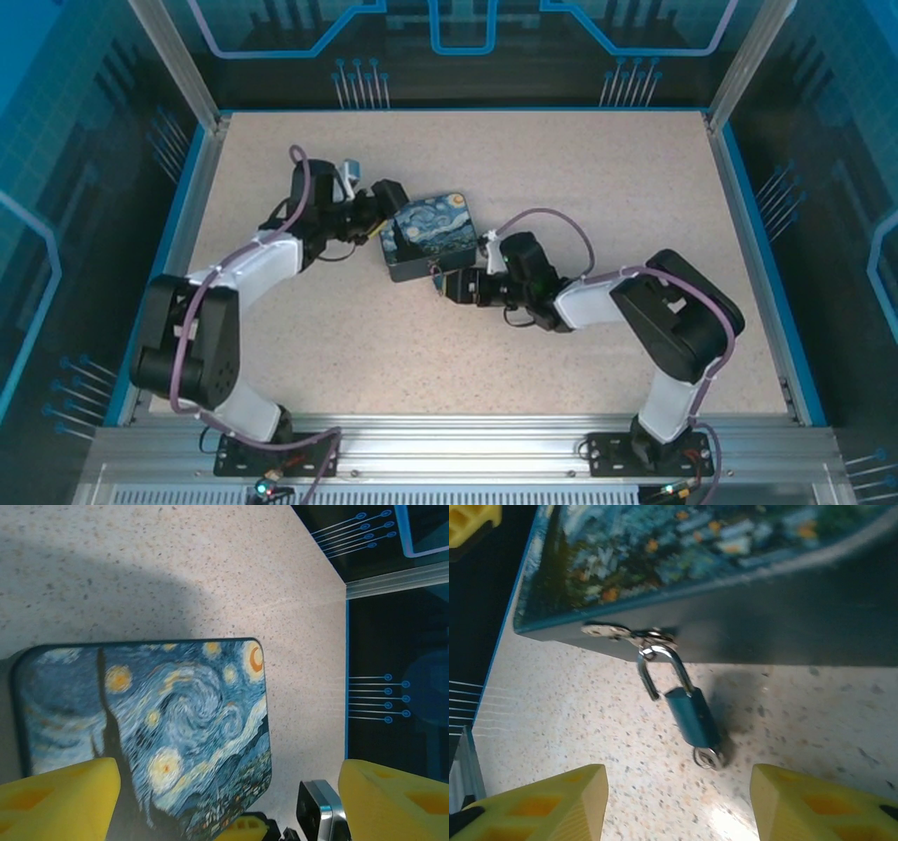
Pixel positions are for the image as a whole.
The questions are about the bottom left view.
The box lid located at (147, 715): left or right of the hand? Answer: left
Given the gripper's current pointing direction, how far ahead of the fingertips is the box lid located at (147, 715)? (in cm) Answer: 4.4 cm
